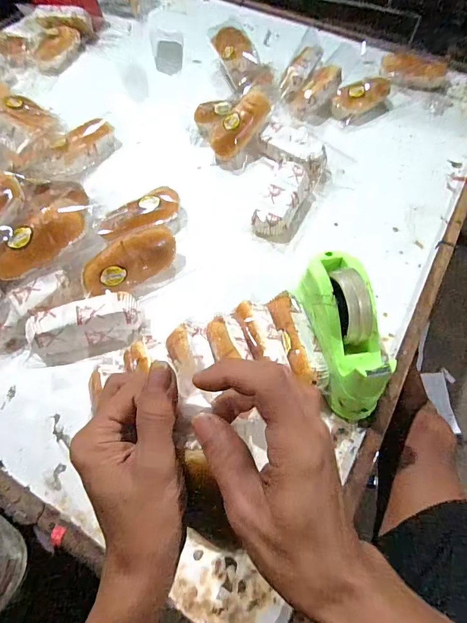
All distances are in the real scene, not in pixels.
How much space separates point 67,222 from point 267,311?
0.314m

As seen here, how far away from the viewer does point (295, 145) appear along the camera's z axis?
66.0 centimetres

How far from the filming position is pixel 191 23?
37.78 inches

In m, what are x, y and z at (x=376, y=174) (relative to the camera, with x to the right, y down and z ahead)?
(0.281, -0.270, 0.715)

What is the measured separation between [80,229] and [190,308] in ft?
0.648

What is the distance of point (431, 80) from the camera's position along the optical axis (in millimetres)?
825

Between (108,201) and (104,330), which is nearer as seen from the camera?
(104,330)

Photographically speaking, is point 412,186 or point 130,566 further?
point 412,186

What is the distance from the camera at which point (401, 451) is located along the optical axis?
51.2 cm

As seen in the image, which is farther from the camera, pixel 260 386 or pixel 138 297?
pixel 138 297

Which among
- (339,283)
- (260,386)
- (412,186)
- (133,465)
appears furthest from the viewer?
(412,186)

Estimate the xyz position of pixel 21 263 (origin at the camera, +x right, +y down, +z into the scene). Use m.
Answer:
(-0.297, -0.067, 0.511)

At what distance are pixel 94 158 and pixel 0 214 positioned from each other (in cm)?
25.4

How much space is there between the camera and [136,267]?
1.756 ft

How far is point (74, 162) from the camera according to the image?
0.656m

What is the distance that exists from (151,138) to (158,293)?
0.360 meters

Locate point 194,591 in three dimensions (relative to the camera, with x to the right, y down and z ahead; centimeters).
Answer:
(-4.1, 29.4, 38.1)

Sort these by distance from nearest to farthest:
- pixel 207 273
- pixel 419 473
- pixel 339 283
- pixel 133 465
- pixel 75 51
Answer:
pixel 133 465 → pixel 339 283 → pixel 419 473 → pixel 207 273 → pixel 75 51

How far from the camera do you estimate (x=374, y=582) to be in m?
0.184

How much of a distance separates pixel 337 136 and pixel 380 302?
1.321ft

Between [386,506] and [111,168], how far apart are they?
69.5 cm

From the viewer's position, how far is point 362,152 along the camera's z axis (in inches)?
29.20

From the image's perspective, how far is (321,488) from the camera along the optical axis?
0.588 feet
